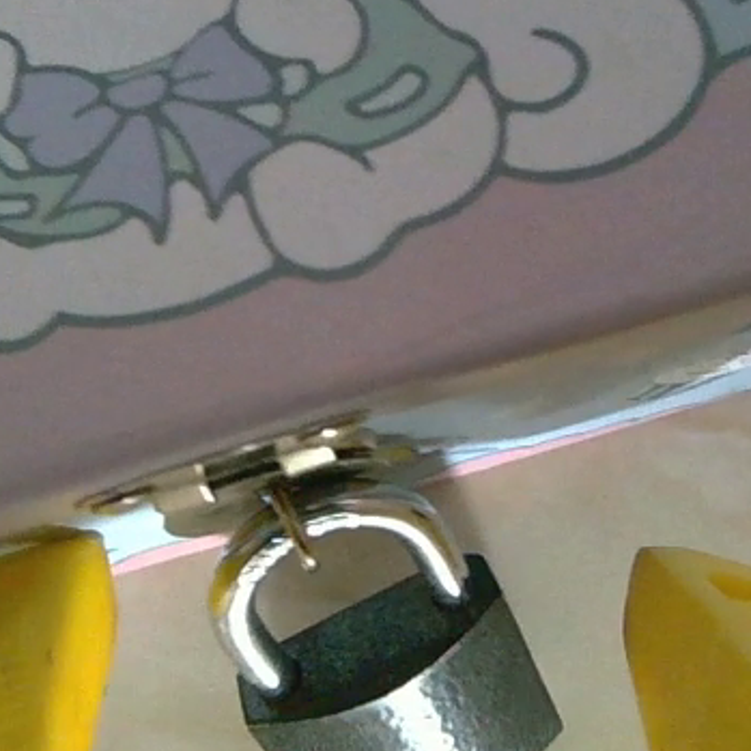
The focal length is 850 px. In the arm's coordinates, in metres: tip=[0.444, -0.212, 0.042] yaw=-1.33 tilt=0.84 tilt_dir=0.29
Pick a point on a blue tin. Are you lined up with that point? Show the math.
Blue tin: at (334, 78)
Where the gripper would land if lowered straight down: (375, 591)
Gap right in the picture ≈ 0.000 m
Gap up in the picture ≈ 0.034 m
Picture right, in the arm's axes = (cos(yaw), sin(yaw)) = (cos(-1.33), sin(-1.33)) = (0.238, -0.971)
Picture up, in the arm's axes = (-sin(yaw), cos(yaw)) = (0.971, 0.238)
Move = gap right * picture right + gap up * picture up = 0.000 * (0.238, -0.971) + 0.034 * (0.971, 0.238) = (0.033, 0.008) m
Goal = tip + move = (0.444, -0.212) + (0.033, 0.008) = (0.477, -0.204) m
Length of the move = sqrt(0.033^2 + 0.008^2) = 0.034 m
Lined up (within 0.02 m)? 0.034 >= 0.02, so no
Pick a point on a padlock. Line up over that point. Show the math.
Padlock: at (409, 691)
Where the gripper would land if lowered straight down: (375, 591)
Gap right in the picture ≈ 0.004 m
Gap up in the picture ≈ -0.011 m
Picture right, in the arm's axes = (cos(yaw), sin(yaw)) = (cos(-1.33), sin(-1.33)) = (0.238, -0.971)
Picture up, in the arm's axes = (-sin(yaw), cos(yaw)) = (0.971, 0.238)
Move = gap right * picture right + gap up * picture up = 0.004 * (0.238, -0.971) + (-0.011) * (0.971, 0.238) = (-0.010, -0.007) m
Goal = tip + move = (0.444, -0.212) + (-0.010, -0.007) = (0.434, -0.219) m
Length of the move = sqrt((-0.010)^2 + (-0.007)^2) = 0.012 m
Lined up before moving (within 0.02 m)? 0.012 < 0.02, so yes
